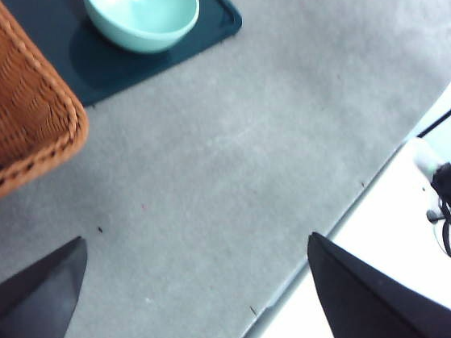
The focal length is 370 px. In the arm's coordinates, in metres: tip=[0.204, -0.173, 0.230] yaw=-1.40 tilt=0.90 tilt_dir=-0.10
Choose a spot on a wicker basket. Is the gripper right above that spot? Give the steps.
Wicker basket: pixel (25, 126)
Spot straight below the gripper: (118, 312)
Error right in the picture ≈ -0.097 m
Error up in the picture ≈ 0.143 m
Picture right, in the arm's axes = (cos(yaw), sin(yaw)) = (cos(-1.40), sin(-1.40)) = (0.170, -0.985)
Picture up, in the arm's axes = (-sin(yaw), cos(yaw)) = (0.985, 0.170)
Move = error right * picture right + error up * picture up = -0.097 * (0.170, -0.985) + 0.143 * (0.985, 0.170) = (0.124, 0.120) m
Goal = tip + move = (0.204, -0.173) + (0.124, 0.120) = (0.328, -0.053) m
Length of the move = sqrt(0.124^2 + 0.120^2) = 0.173 m
Lined up (within 0.02 m)? 0.173 >= 0.02, so no
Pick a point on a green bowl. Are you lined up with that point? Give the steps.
Green bowl: pixel (143, 5)
Spot straight below the gripper: (118, 312)
Error right in the picture ≈ -0.008 m (measured parallel to the ground, though from here the point appears right of the landing spot)
Error up in the picture ≈ 0.328 m
Picture right, in the arm's axes = (cos(yaw), sin(yaw)) = (cos(-1.40), sin(-1.40)) = (0.170, -0.985)
Picture up, in the arm's axes = (-sin(yaw), cos(yaw)) = (0.985, 0.170)
Move = error right * picture right + error up * picture up = -0.008 * (0.170, -0.985) + 0.328 * (0.985, 0.170) = (0.322, 0.064) m
Goal = tip + move = (0.204, -0.173) + (0.322, 0.064) = (0.526, -0.109) m
Length of the move = sqrt(0.322^2 + 0.064^2) = 0.328 m
Lined up (within 0.02 m)? 0.328 >= 0.02, so no
